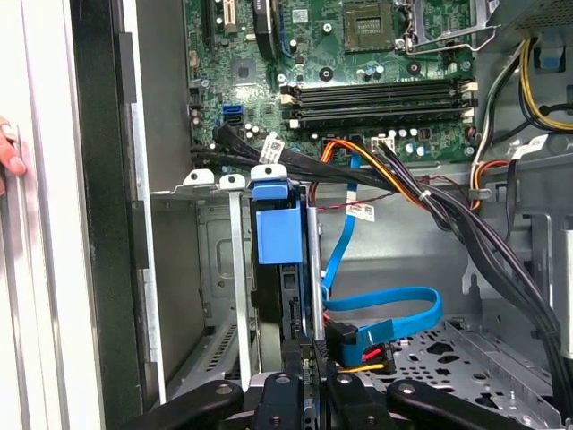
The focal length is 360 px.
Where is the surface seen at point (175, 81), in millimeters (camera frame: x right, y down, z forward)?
(-84, -106, 275)

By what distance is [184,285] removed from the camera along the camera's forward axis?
0.889 feet

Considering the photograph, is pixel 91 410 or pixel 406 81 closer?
pixel 406 81

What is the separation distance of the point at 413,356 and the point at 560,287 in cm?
12.7

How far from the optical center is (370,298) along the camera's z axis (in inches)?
8.38

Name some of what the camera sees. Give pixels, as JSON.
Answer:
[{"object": "blue data cable", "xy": [381, 297]}]

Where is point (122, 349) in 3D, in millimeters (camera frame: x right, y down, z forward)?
(-74, 60, 161)

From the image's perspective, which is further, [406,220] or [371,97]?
[406,220]

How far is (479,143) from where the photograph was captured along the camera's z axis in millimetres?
299

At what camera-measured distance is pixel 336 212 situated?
32.9 cm

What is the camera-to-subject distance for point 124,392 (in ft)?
0.531

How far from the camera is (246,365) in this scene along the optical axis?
0.588 feet

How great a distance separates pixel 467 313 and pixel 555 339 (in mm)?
141

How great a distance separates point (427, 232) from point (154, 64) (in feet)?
0.861

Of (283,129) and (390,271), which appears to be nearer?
(283,129)

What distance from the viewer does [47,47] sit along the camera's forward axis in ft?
1.099

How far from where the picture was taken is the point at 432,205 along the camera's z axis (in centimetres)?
24.7

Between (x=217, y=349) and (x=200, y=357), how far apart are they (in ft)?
0.054
